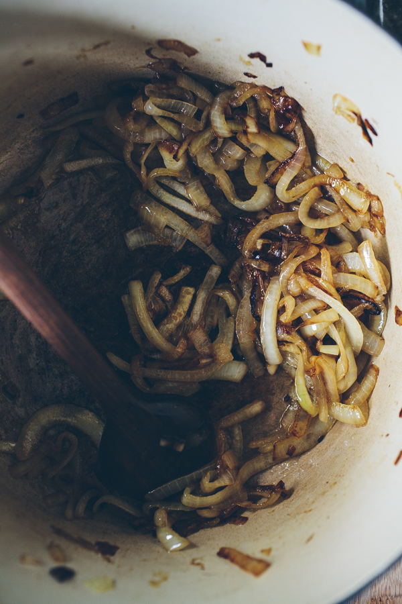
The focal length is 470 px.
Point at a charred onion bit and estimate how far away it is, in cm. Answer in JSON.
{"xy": [244, 561], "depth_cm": 19.6}
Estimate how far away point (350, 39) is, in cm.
16.5
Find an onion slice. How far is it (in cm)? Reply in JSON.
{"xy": [271, 323], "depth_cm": 23.3}
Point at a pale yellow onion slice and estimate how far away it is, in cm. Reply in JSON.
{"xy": [258, 466], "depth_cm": 23.5}
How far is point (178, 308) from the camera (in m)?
0.242
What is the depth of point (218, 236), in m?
0.246
